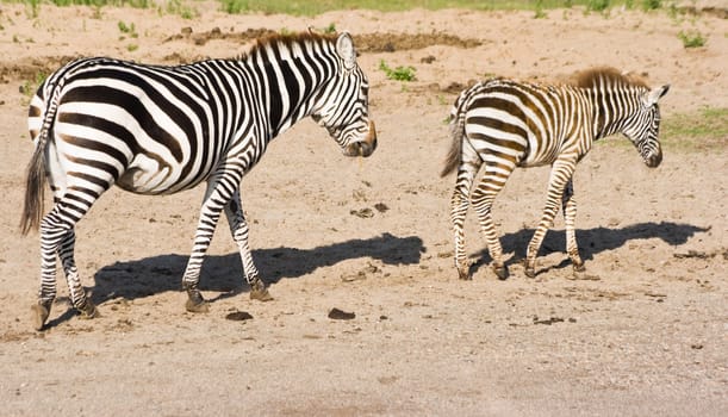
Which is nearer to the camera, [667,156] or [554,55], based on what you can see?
[667,156]

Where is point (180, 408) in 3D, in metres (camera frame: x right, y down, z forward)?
(-1.06, 1.15, 12.56)

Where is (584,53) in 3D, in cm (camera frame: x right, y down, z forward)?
(367, -259, 3616)

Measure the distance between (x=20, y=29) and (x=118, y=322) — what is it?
20.7 m

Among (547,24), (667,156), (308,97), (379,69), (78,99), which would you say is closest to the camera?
(78,99)

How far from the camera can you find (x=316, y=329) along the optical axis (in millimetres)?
15883

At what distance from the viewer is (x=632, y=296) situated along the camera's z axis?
1816 centimetres

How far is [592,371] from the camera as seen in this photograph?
559 inches

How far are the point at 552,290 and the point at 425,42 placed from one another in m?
19.4

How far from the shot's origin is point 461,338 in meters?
15.5

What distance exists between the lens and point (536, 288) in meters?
18.7

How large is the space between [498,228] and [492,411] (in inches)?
387

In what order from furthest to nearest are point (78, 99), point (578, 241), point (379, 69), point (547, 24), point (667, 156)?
point (547, 24) → point (379, 69) → point (667, 156) → point (578, 241) → point (78, 99)

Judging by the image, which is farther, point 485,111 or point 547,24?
point 547,24

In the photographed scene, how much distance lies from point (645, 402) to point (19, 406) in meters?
3.76

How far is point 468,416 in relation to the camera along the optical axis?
1256 cm

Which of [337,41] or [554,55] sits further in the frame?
[554,55]

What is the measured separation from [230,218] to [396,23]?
23746 mm

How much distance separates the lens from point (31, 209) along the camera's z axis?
50.2 ft

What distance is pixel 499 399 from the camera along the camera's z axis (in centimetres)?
1309

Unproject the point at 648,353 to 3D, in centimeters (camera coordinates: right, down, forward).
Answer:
(196, 100, 1496)

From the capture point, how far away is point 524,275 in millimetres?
19781

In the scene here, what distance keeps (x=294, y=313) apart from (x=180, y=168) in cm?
155
